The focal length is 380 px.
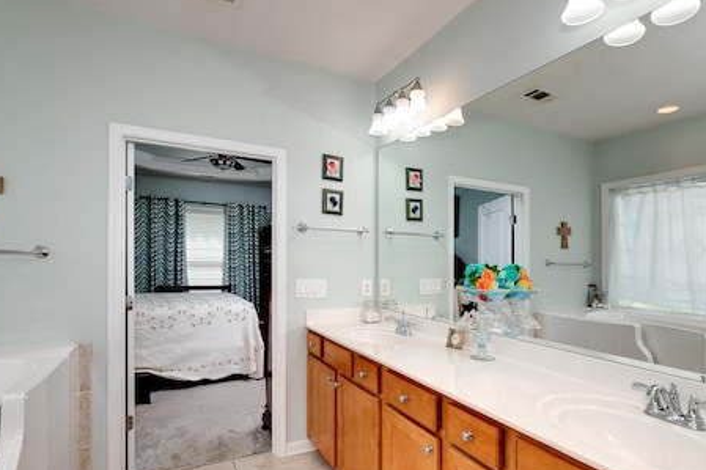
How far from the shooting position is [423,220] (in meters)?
2.45

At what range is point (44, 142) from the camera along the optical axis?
7.01 ft

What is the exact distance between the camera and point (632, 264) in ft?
4.20

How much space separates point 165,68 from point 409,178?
5.14 ft

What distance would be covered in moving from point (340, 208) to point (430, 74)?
1015mm

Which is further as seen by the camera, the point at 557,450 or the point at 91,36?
the point at 91,36

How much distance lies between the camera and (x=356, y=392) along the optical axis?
5.91 ft

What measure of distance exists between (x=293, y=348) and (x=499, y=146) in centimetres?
175

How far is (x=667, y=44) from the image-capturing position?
122cm

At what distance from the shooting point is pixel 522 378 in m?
1.33

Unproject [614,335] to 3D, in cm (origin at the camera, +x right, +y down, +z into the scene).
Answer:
(94, 36, 127)

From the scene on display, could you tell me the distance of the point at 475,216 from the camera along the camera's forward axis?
199cm

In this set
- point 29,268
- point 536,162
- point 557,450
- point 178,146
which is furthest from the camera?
point 178,146

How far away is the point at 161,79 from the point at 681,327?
273cm

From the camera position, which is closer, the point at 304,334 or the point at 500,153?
the point at 500,153

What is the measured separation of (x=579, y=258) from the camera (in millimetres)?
1466

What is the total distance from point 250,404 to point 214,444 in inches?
30.1

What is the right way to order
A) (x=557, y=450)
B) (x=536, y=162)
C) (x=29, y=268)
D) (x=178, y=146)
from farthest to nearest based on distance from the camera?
(x=178, y=146)
(x=29, y=268)
(x=536, y=162)
(x=557, y=450)

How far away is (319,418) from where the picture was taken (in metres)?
2.24

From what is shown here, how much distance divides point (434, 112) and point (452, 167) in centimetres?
36

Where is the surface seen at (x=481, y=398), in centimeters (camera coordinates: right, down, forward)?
(40, 50, 110)

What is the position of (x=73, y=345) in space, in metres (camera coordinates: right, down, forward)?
(-1.42, 0.58, 2.05)

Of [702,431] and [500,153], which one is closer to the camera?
[702,431]
